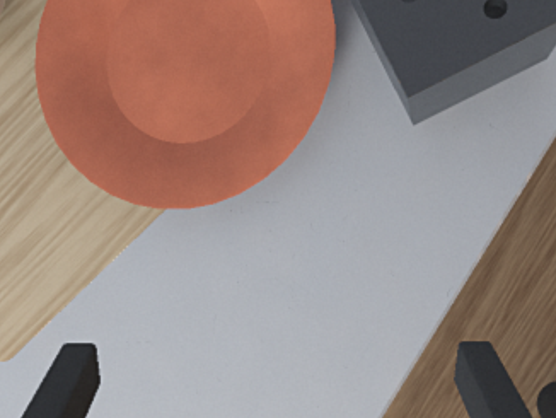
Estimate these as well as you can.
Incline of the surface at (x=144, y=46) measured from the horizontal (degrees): 0 deg
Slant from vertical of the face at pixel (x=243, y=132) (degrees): 67 deg
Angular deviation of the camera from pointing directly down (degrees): 15 deg
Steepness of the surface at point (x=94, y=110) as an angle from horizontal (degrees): 22 deg
